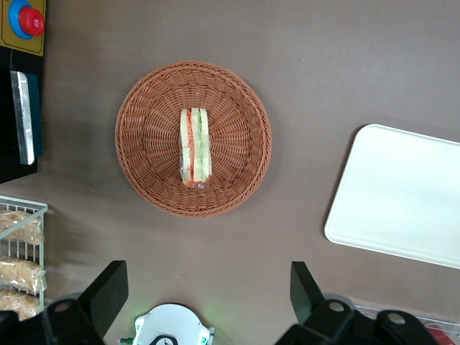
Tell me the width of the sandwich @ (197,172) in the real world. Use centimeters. 4.7
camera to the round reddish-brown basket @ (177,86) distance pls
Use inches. 20.9
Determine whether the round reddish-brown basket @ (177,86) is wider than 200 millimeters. Yep.
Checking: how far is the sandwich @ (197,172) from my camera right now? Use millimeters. 467
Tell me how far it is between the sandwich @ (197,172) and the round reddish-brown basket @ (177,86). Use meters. 0.181
